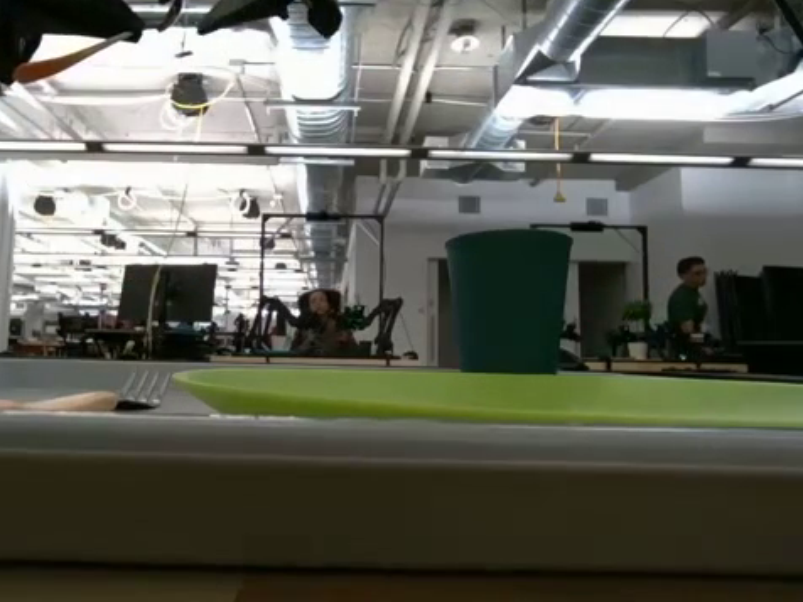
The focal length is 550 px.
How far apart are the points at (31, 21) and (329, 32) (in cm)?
22.0
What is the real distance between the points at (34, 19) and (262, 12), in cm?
16.4
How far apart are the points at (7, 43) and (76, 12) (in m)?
0.08
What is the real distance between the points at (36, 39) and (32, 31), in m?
0.08
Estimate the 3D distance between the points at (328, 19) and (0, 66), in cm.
25.2
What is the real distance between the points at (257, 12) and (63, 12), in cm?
14.2
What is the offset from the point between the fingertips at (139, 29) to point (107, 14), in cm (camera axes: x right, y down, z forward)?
-1.5, 0.0, -2.2
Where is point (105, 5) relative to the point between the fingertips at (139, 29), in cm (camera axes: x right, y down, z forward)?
-1.6, -0.6, -2.1
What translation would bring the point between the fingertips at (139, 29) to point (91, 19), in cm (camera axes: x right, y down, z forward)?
-2.8, 0.0, -1.4
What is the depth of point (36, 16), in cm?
37.2
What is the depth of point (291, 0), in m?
0.44
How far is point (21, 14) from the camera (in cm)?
38.1
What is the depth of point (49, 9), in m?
0.38
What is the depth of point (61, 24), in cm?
38.1
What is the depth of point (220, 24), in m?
0.45
